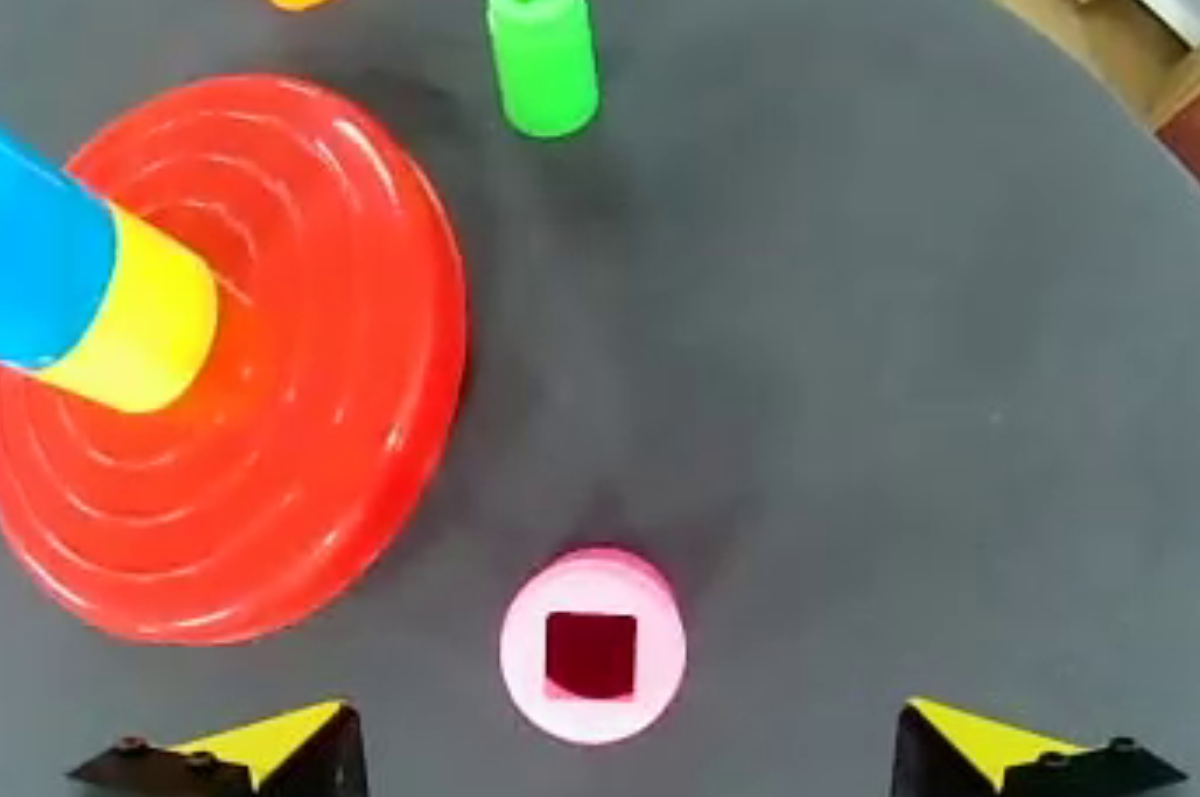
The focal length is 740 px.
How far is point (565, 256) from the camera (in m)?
0.195
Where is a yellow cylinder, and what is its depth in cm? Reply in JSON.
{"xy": [141, 354], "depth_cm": 14.3}
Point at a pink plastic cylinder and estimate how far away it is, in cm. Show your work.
Location: (593, 627)
Endpoints: (502, 646), (683, 646)
Apparent size = 683 - 502 = 181 px
True size ~ 3.4 cm
Depth = focal length * true size / apparent size = 740 * 3.4 / 181 = 13.9 cm
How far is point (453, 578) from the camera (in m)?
0.185
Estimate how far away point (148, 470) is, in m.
0.162
